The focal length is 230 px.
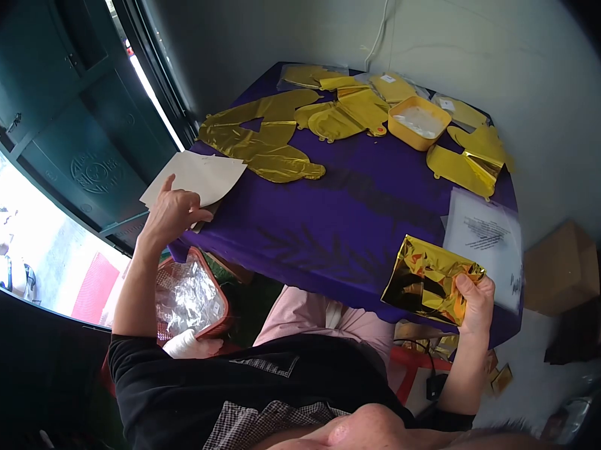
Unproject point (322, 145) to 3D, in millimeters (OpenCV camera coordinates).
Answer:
(54, -191, 530)

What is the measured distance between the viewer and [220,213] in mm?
458

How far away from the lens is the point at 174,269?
958 millimetres

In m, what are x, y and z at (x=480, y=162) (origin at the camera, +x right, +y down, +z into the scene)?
(0.505, -0.176, 0.481)

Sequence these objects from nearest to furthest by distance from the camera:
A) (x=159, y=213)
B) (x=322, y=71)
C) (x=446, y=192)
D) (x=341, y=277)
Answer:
(x=159, y=213) < (x=341, y=277) < (x=446, y=192) < (x=322, y=71)

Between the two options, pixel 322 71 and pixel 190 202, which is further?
pixel 322 71

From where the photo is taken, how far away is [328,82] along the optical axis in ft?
2.131

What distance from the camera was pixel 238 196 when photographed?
474mm

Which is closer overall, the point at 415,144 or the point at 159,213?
the point at 159,213

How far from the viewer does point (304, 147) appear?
52.6cm

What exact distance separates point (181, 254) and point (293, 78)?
69.8cm

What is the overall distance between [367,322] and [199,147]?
0.645m

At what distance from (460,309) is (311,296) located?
37.1 cm

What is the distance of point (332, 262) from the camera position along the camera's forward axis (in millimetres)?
391

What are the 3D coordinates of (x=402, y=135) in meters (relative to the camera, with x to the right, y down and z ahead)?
(0.253, -0.220, 0.498)

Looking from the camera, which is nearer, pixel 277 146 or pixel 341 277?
pixel 341 277

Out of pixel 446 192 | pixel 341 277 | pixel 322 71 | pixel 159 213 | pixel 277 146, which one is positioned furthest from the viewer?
pixel 322 71

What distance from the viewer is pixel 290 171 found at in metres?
0.489

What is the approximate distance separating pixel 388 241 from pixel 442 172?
0.247 metres

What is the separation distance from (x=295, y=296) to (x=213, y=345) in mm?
593

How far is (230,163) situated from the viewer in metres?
0.488

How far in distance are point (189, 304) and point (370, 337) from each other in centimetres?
79.1

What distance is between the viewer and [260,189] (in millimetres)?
476
